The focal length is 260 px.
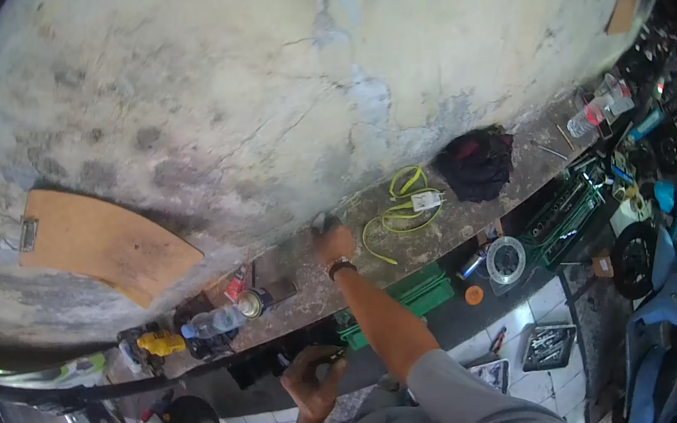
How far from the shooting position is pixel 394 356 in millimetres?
330

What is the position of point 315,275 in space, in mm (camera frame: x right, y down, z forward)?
(-62, 169, 661)

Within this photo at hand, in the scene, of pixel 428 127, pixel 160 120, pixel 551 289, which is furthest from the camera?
pixel 551 289

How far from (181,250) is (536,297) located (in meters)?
1.674

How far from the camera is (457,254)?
125.5 centimetres

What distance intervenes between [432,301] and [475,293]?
0.762 ft

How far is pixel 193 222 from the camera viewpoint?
1.351ft

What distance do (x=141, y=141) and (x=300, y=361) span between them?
351 millimetres

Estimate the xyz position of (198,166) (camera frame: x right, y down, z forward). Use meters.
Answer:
(-0.191, -0.063, 0.309)

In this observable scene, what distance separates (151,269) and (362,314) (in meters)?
0.401

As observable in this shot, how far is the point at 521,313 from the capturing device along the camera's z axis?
111.0cm

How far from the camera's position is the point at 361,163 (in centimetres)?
51.9

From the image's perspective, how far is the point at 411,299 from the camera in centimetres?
104.8

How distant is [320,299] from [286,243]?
0.579 feet

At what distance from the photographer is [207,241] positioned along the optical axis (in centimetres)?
49.4

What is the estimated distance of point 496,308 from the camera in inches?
44.96

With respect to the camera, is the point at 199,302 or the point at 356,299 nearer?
the point at 356,299

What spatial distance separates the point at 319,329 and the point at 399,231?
783 mm

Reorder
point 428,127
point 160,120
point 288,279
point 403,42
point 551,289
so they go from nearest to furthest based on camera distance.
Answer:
point 160,120 → point 403,42 → point 428,127 → point 288,279 → point 551,289

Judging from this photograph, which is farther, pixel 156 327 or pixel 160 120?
pixel 156 327

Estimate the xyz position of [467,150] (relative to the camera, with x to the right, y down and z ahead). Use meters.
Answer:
(0.292, -0.139, 0.515)

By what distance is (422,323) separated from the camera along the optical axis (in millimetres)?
343

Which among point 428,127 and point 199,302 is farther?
point 199,302
